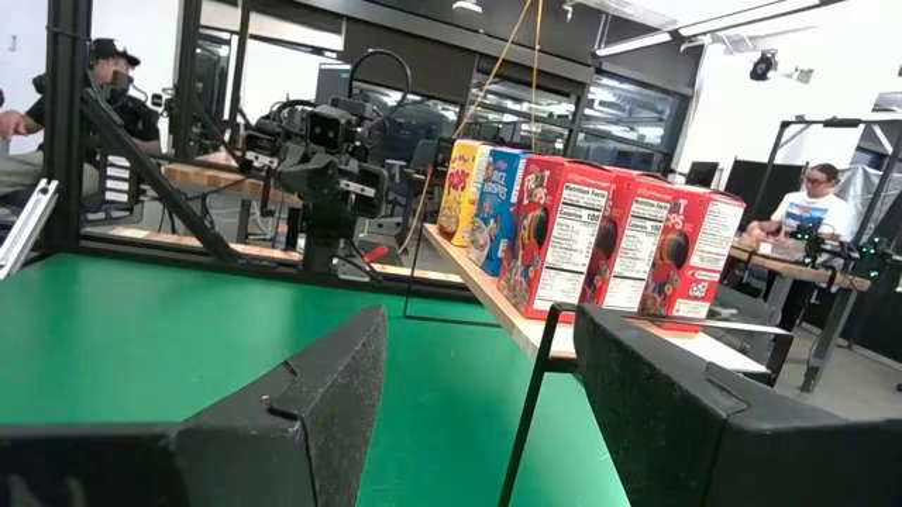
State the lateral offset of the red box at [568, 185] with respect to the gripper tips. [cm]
Right: 7.6 cm
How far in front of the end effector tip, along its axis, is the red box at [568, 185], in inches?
Around 9.0 in
